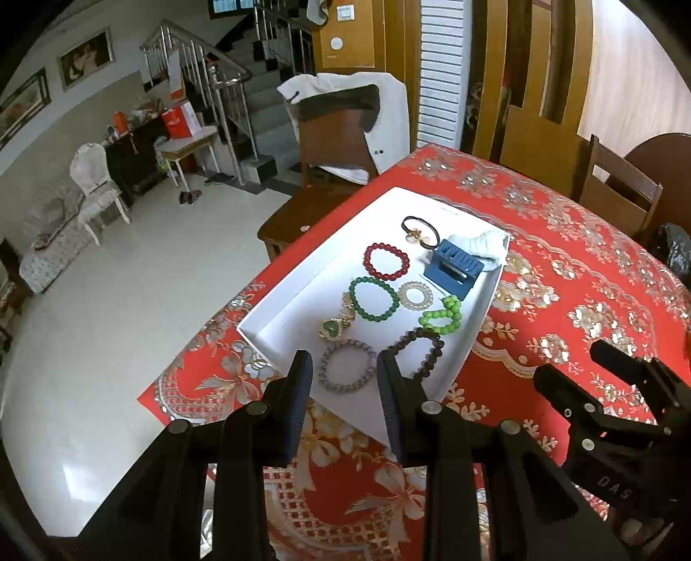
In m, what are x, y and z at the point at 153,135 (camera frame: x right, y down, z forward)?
(-2.204, -1.765, 2.035)

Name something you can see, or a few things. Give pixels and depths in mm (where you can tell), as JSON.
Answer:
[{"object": "white tray", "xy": [277, 319], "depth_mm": 309}, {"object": "grey bracelet", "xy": [347, 366]}, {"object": "pale cloth", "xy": [475, 246], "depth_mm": 311}, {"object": "heart pendant", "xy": [331, 330], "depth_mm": 282}, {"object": "lime bracelet", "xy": [442, 315]}, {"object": "red bracelet", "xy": [385, 261]}]

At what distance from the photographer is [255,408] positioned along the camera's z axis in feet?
0.25

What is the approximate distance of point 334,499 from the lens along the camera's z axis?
186 mm

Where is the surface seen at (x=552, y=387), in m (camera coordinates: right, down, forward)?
(0.118, 0.056, 0.110)

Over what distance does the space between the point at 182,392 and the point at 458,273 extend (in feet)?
1.18

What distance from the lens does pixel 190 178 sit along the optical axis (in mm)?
2375

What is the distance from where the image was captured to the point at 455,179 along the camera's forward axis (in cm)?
51.0

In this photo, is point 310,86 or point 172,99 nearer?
point 310,86

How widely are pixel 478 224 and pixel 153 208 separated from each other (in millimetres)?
2825

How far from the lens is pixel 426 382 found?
25.0 cm

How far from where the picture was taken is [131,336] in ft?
3.82

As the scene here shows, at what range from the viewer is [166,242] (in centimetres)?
167.7

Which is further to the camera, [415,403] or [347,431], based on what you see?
[347,431]

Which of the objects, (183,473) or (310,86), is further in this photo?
(310,86)

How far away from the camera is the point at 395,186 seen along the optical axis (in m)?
0.49

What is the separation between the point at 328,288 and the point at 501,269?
226 millimetres

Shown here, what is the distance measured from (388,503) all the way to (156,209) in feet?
9.25
